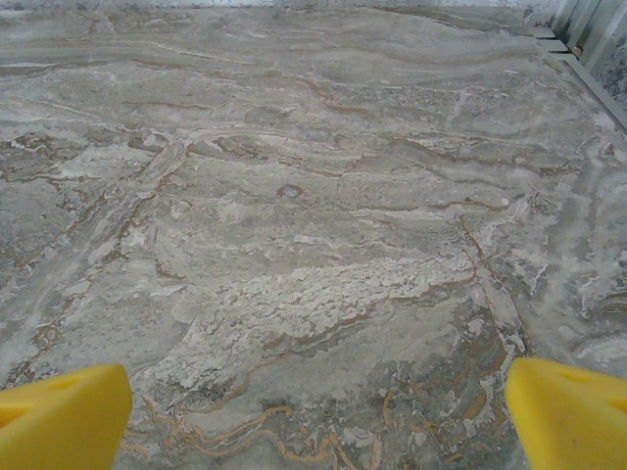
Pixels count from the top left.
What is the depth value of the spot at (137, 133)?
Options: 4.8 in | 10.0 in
10.0 in

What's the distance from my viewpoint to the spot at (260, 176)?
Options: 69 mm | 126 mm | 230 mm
230 mm

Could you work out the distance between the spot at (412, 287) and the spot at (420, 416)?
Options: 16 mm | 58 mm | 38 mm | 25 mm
58 mm

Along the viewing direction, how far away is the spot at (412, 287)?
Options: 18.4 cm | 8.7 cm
18.4 cm

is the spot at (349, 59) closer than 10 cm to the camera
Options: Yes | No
No

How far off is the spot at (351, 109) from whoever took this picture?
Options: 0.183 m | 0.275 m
0.275 m

